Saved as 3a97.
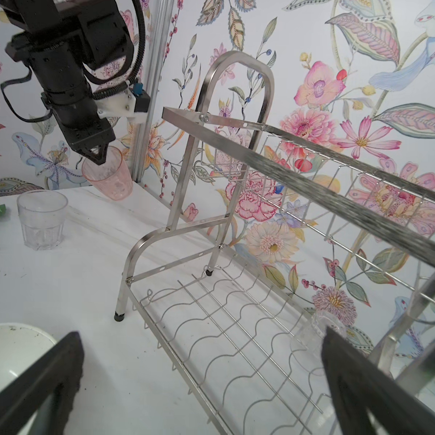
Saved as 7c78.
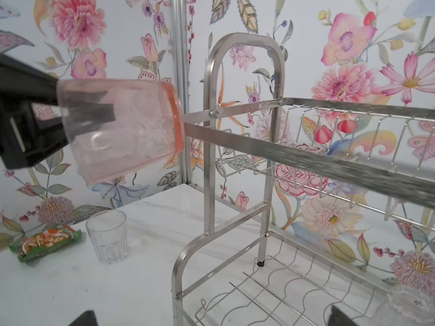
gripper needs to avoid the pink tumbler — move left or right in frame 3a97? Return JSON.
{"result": "right"}

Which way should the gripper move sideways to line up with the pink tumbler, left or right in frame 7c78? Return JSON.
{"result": "left"}

